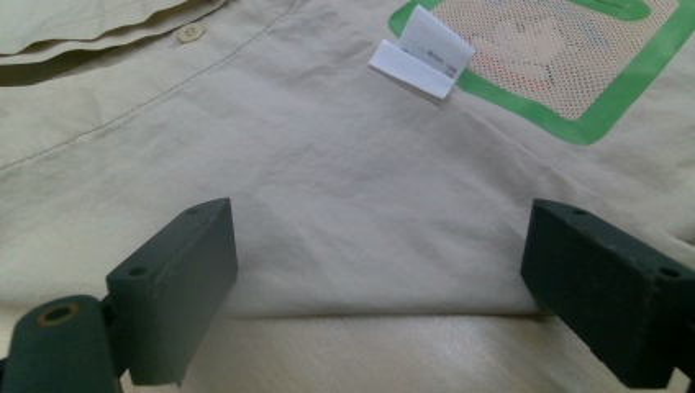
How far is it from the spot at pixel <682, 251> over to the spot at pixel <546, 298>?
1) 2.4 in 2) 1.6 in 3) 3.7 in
2)
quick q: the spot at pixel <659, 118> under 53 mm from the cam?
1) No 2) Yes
1)
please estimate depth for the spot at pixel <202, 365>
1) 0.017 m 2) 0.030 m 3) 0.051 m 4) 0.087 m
4)
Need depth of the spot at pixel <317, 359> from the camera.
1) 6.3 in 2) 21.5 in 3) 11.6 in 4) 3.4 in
4)
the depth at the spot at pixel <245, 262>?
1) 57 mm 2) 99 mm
2)
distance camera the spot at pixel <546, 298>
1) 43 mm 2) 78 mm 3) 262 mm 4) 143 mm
2)
